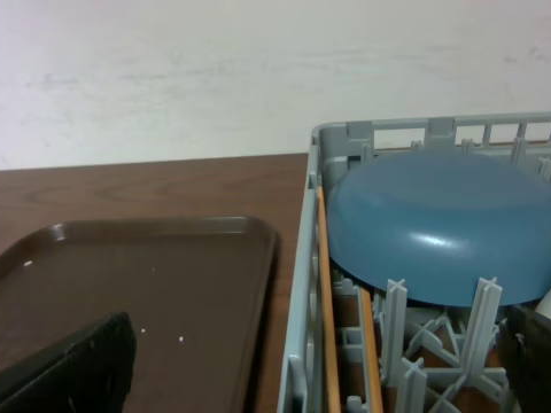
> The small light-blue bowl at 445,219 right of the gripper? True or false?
True
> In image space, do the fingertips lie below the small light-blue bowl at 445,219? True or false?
True
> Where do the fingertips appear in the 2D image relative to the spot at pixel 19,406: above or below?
Above
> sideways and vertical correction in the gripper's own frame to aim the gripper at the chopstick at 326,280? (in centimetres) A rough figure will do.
1 cm right / 9 cm down
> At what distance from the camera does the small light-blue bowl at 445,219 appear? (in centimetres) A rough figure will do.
About 24 cm
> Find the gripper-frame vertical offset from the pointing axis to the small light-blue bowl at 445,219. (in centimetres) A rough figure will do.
4 cm down
